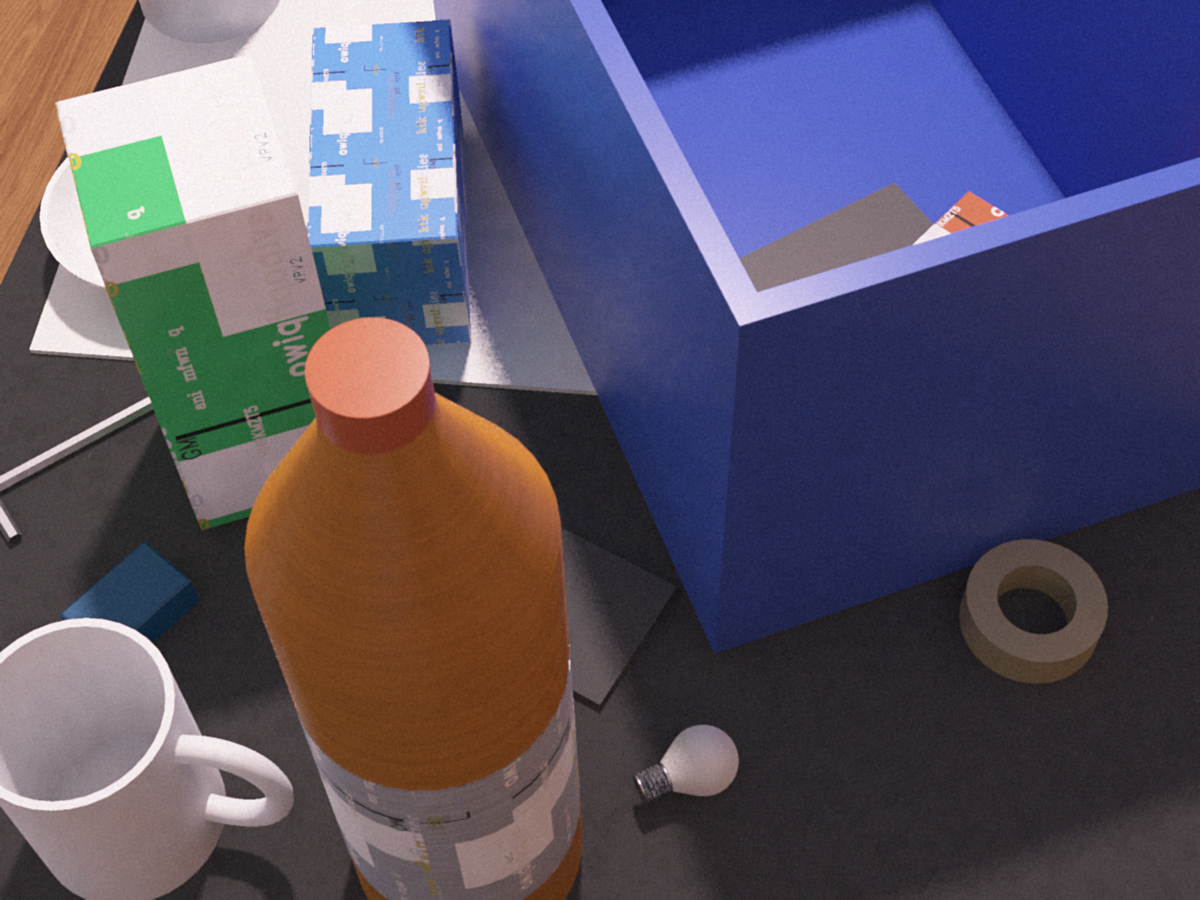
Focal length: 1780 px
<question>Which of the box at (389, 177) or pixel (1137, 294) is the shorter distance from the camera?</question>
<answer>pixel (1137, 294)</answer>
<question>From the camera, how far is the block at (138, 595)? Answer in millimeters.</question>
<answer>731</answer>
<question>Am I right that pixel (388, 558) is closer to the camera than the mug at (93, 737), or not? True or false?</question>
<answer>True.</answer>
